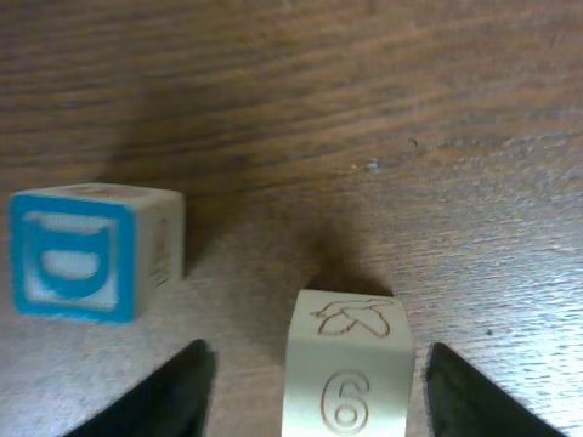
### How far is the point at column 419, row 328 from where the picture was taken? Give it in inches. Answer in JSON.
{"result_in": 4.7}

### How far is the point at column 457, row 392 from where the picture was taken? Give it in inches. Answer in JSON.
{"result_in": 2.8}

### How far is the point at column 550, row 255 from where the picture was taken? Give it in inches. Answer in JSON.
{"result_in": 4.4}

